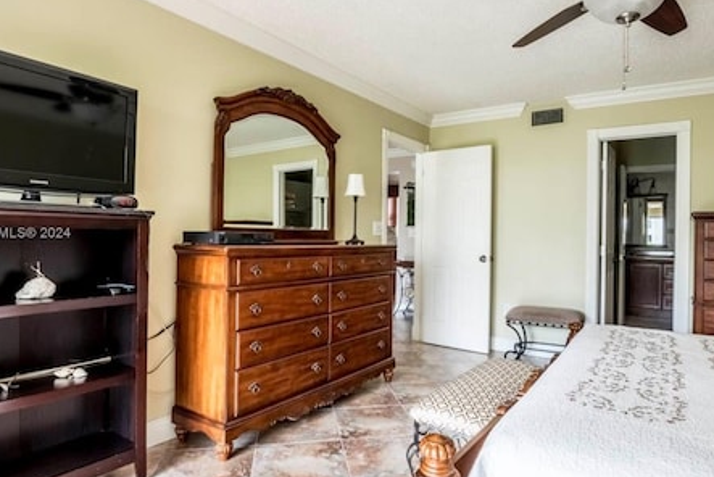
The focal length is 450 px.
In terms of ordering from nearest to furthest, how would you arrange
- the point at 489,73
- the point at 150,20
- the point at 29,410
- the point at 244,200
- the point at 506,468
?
1. the point at 506,468
2. the point at 29,410
3. the point at 150,20
4. the point at 244,200
5. the point at 489,73

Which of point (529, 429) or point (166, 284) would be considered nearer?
point (529, 429)

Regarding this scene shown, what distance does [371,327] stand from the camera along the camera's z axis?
319 cm

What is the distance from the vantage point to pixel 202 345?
93.4 inches

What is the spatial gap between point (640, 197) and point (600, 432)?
20.4ft

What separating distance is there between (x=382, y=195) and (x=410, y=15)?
5.97 ft

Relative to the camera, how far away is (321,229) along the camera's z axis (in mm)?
3502

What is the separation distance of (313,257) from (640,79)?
312 cm

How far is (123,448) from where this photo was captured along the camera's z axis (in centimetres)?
208

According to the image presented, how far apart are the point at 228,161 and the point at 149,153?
0.48 metres

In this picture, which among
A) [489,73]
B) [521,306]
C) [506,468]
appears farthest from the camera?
[521,306]

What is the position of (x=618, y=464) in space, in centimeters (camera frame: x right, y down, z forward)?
(58, 50, 96)

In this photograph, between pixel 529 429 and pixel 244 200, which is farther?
pixel 244 200

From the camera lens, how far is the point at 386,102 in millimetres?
4186

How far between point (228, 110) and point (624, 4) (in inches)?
84.1

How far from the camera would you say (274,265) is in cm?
244

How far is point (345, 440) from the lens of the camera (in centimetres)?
251

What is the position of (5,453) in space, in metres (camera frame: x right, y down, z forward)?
(-1.46, 0.90, 1.96)

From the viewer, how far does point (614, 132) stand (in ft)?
12.9

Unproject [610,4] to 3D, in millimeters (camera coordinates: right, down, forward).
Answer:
(1002, -927, 1704)

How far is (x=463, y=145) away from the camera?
4.74 metres

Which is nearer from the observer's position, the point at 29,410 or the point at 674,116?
the point at 29,410

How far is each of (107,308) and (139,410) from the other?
1.70 ft
